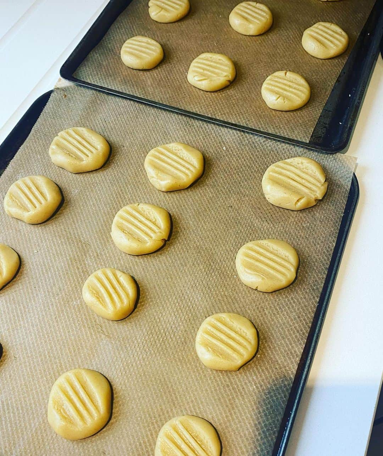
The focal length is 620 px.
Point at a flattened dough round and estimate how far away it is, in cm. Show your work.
Position in the image: (79, 403)
Endpoints: (64, 438), (94, 371)
Span in pixels = √((94 − 64)² + (438 − 371)²) = 73 px
True span ≈ 5.0 cm
Depth = focal length × true span / span in pixels = 620 × 5.0 / 73 = 42.5 cm
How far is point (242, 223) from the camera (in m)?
0.479
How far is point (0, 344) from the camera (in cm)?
44.4
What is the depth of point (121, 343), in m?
0.441
